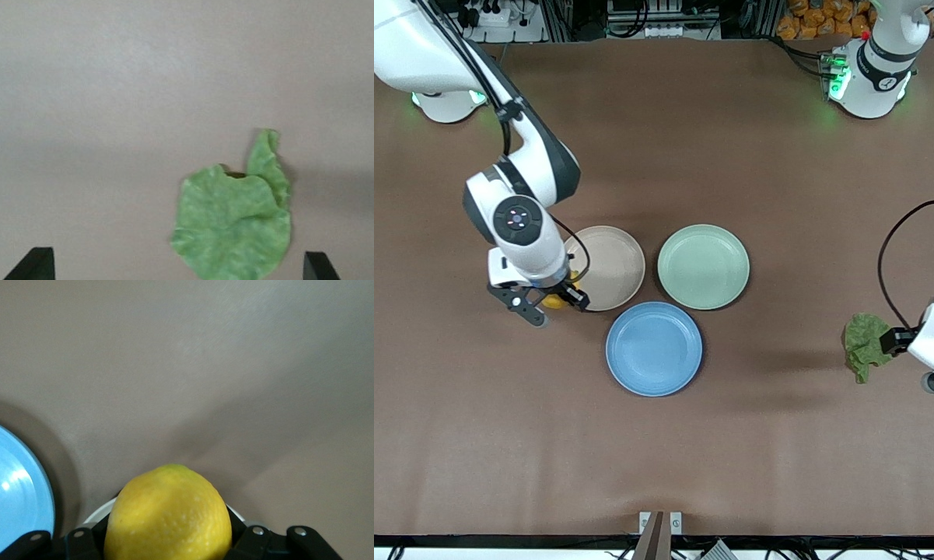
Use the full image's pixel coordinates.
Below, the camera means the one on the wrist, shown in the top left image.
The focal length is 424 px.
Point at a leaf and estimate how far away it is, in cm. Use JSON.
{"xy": [235, 222], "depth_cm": 37.8}
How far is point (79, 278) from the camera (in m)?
0.41
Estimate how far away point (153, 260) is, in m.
0.40
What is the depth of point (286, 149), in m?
0.37
